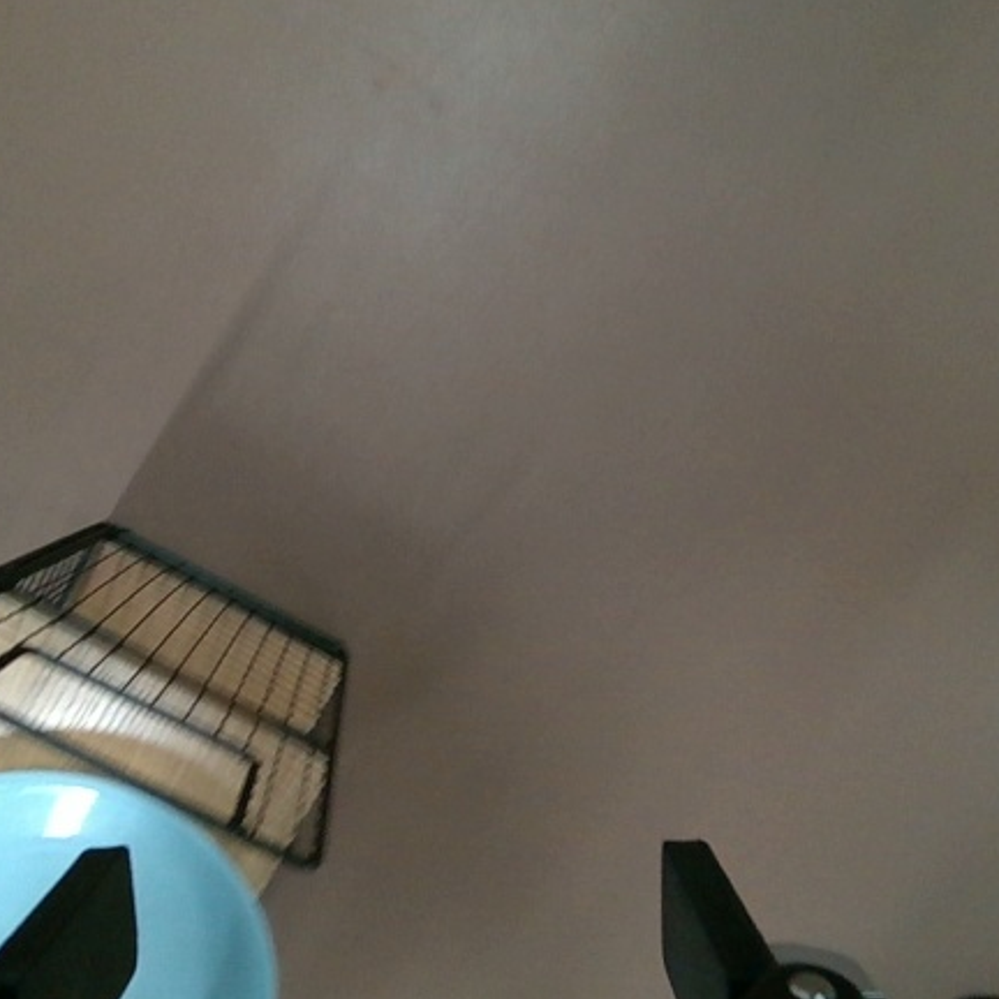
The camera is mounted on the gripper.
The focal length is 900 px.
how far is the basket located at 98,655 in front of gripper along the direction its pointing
207 millimetres

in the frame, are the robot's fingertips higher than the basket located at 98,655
no

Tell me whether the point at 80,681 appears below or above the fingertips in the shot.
above

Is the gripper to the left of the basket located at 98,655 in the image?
no

